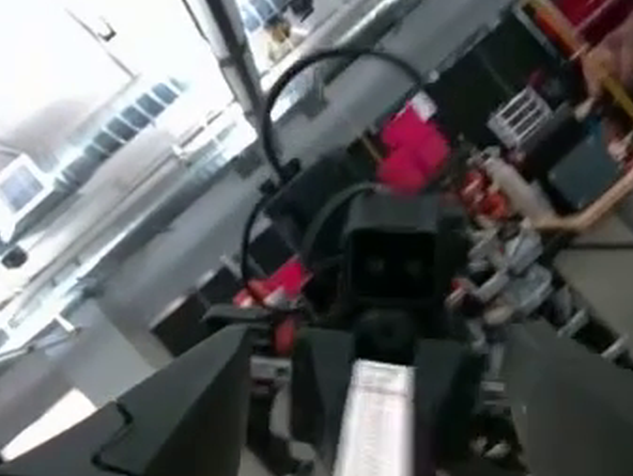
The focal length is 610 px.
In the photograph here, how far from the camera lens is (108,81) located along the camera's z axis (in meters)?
3.821

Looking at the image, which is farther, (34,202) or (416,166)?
(34,202)

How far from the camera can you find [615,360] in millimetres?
2157

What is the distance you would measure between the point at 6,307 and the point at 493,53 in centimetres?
393.3

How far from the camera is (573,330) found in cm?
215.8

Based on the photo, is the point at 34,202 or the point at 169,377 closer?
the point at 169,377

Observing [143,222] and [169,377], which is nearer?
[169,377]

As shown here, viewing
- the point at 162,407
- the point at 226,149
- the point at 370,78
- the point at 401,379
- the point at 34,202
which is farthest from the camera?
the point at 226,149

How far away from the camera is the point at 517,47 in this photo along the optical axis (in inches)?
168.63

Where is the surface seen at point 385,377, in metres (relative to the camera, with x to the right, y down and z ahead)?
(0.024, 0.049, 0.213)

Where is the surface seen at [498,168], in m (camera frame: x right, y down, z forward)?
(0.698, -0.266, 2.331)

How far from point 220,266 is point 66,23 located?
87.09 inches

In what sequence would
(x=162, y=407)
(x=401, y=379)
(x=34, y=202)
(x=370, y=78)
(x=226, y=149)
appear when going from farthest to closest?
(x=226, y=149), (x=370, y=78), (x=34, y=202), (x=401, y=379), (x=162, y=407)

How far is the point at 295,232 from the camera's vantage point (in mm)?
365

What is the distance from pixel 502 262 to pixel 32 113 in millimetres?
2865

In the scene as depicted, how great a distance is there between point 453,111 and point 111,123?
2297 millimetres

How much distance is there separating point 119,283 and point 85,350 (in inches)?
23.31

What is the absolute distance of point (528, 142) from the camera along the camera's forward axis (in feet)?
7.139

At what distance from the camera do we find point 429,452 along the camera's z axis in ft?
0.784

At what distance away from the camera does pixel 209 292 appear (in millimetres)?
4723

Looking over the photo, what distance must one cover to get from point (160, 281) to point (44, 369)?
1151mm

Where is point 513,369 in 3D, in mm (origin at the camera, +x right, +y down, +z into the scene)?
(33, 22, 101)

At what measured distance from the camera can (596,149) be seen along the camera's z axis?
214.0cm
